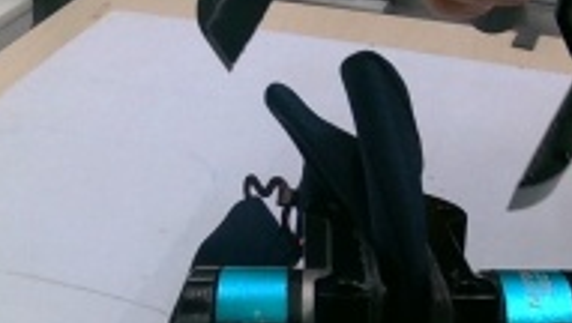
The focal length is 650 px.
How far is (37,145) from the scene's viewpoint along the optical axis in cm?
45.7

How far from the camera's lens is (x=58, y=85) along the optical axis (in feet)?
1.72

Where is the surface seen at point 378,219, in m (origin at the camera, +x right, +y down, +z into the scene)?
(0.013, 0.008, 0.088)

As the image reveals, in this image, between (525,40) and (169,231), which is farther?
(525,40)

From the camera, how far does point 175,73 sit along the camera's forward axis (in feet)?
1.76

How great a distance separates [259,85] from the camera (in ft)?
1.70

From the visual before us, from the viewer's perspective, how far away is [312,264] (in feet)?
0.31

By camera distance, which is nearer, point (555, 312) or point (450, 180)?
point (555, 312)

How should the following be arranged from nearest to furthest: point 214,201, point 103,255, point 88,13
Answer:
point 103,255, point 214,201, point 88,13

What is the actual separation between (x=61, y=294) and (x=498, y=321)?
308mm

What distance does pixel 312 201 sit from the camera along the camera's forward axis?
0.342ft

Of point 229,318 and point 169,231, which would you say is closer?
point 229,318

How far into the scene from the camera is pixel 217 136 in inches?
18.21

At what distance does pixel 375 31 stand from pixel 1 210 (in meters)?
0.36

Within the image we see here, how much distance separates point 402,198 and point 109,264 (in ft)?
1.00

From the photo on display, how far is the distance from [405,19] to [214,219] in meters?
0.33

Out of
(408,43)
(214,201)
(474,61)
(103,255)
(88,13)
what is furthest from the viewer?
(88,13)

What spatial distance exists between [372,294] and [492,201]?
0.34 m

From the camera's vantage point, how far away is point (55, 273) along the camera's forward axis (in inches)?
14.15

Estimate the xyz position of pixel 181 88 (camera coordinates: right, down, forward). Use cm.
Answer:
(-8.1, -5.6, 51.6)

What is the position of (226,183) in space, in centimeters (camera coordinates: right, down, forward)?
(-3.8, 1.5, 42.0)

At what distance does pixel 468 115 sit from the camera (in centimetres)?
48.1

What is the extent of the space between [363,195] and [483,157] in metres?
0.37
